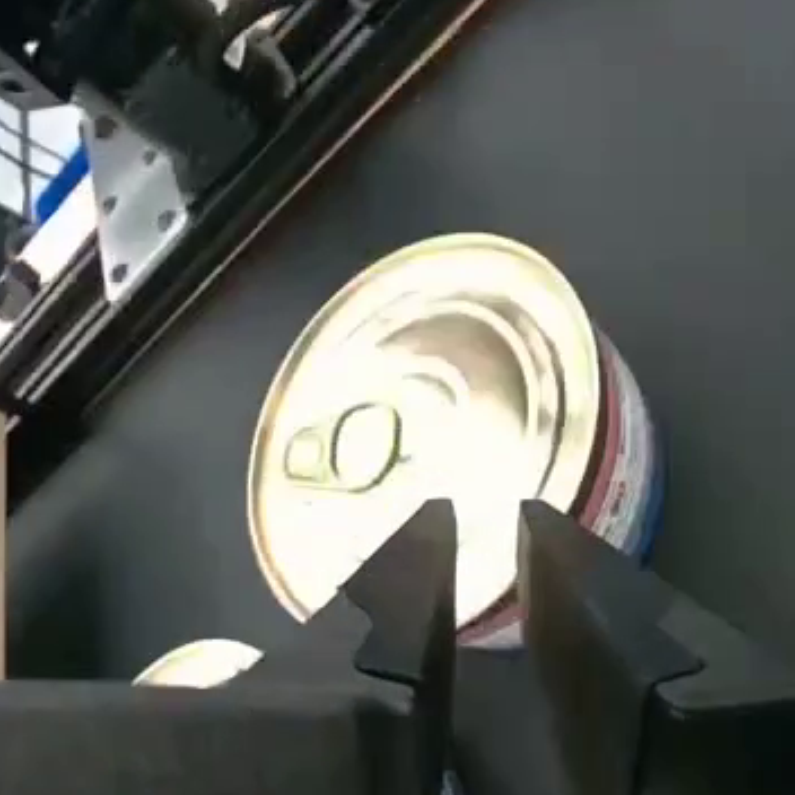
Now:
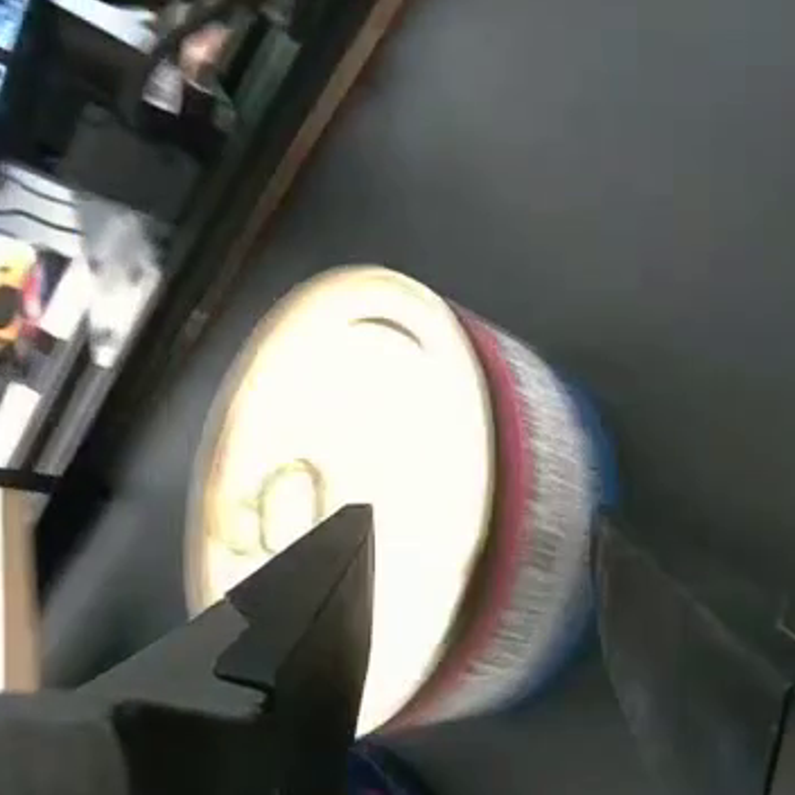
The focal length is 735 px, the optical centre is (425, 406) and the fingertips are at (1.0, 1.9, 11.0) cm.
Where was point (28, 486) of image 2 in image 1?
[3, 406]
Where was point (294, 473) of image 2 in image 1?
[375, 412]
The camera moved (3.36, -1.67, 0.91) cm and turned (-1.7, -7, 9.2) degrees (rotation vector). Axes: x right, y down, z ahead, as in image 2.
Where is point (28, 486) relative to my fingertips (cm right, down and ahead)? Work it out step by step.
Same point in image 1: (3, 406)
Lens distortion: small
Without the rotation = (3, 406) rotated by (1.7, 7, -9.2) degrees = (118, 441)
Parallax in x = 118 - 28 = 90 px
Pixels from centre = 118 - 425 = -307 px
Depth = (focal length * move right - pixels from centre * move ahead) / parallax = (735 * 3.36 - (-307) * 0.91) / 90 = (2469.6 - (-279.37)) / 90 = 2748.97 / 90 = 30.5 cm
Right of the camera ~ -16.6 cm
Down from the camera ~ 3.4 cm
Offset = (right, down, depth) - fingertips = (-16.6, 3.4, 30.5) - (1.0, 1.9, 11.0) = (-17.6, 1.5, 19.5) cm
Between the fingers? no
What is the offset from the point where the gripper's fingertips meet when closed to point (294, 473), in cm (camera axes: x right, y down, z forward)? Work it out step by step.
Same point in image 1: (375, 412)
Lens distortion: small
Without the rotation = (375, 412) rotated by (1.7, 7, -9.2) degrees = (464, 391)
Parallax in x = 464 - 294 = 170 px
Pixels from centre = 464 - 425 = 39 px
Depth = (focal length * move right - pixels from centre * move ahead) / parallax = (735 * 3.36 - 39 * 0.91) / 170 = (2469.6 - 35.49) / 170 = 2434.11 / 170 = 14.3 cm
Right of the camera = (x - centre x) * depth / focal length = (294 - 425) * 14.3 / 735 = -2.5 cm
Down from the camera = (y - centre y) * depth / focal length = (473 - 406) * 14.3 / 735 = 1.3 cm
Offset = (right, down, depth) - fingertips = (-2.5, 1.3, 14.3) - (1.0, 1.9, 11.0) = (-3.5, -0.6, 3.3) cm
Between the fingers? no
